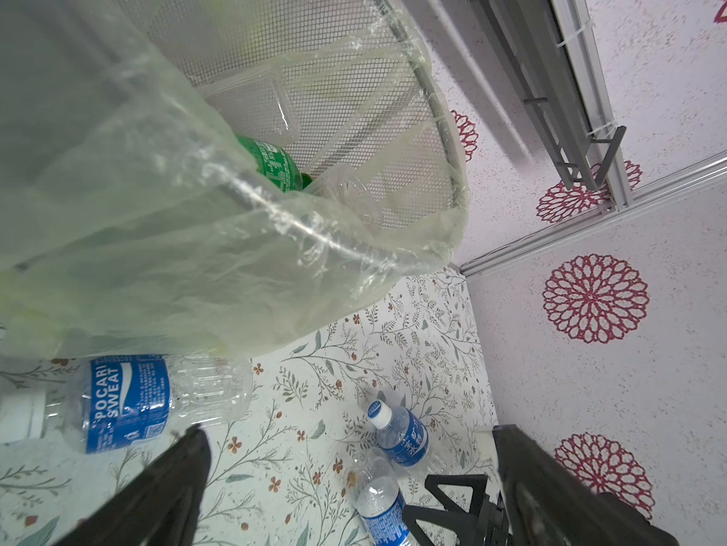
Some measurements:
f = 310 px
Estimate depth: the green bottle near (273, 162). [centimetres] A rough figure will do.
~23 cm
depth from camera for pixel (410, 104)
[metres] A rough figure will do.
~0.26 m
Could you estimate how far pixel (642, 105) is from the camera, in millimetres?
~511 mm
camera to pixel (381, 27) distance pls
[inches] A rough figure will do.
~10 in
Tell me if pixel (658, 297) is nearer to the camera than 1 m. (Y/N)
Y
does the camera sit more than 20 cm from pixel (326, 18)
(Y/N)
Y
